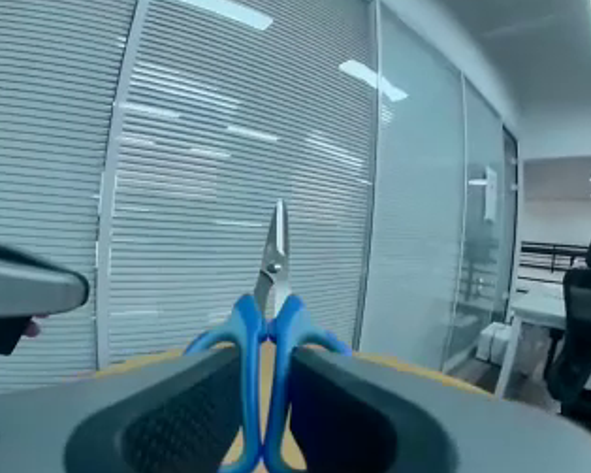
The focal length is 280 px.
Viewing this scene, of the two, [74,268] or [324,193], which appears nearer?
[74,268]

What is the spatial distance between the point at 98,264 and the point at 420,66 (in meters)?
1.981

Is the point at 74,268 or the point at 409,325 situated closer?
the point at 74,268

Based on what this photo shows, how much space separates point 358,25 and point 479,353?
274.7 centimetres

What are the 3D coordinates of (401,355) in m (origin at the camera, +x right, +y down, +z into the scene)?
(0.649, 0.725, 1.639)

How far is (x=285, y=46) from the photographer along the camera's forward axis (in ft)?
3.238

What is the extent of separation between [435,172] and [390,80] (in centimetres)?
66.5

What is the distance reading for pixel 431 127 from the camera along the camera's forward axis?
164.6 cm

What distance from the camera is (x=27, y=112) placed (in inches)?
21.72

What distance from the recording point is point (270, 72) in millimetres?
963

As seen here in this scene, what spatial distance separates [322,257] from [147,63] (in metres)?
0.964

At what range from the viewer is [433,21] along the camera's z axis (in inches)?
65.58

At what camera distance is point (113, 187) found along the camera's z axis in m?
0.708

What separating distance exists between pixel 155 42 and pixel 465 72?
2394 millimetres

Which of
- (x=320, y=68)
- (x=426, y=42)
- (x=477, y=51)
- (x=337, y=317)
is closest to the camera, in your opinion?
(x=320, y=68)

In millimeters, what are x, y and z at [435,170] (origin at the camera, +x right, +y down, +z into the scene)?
(901, -409, 1698)

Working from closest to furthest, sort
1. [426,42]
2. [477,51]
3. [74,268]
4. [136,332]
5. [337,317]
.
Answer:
[74,268] < [136,332] < [337,317] < [426,42] < [477,51]

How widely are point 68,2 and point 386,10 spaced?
1.589m

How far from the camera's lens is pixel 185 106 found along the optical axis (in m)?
0.802

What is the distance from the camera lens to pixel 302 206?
1.105 meters

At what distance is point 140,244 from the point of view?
774 mm

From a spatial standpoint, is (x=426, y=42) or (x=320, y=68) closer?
(x=320, y=68)

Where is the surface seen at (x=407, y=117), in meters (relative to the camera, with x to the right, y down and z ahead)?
(0.640, -0.658, 1.473)
